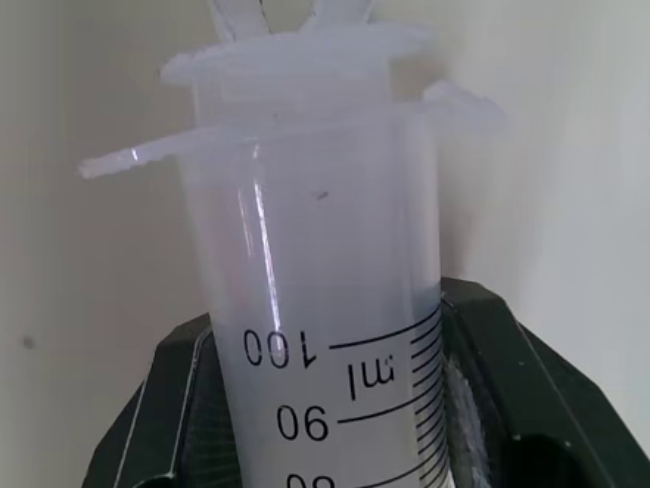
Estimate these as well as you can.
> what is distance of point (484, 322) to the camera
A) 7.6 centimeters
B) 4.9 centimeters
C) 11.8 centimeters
A
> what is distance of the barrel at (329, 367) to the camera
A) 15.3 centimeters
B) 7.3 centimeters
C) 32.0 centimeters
B
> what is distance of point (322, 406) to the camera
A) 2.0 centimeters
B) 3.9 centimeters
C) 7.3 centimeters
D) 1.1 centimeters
C
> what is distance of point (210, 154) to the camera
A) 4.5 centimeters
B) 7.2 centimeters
B
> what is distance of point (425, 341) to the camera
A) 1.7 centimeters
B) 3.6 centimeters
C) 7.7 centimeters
C
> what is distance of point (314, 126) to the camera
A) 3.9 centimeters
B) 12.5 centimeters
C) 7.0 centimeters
C
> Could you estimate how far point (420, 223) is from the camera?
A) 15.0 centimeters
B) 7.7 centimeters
B
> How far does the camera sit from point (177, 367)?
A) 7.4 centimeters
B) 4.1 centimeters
A
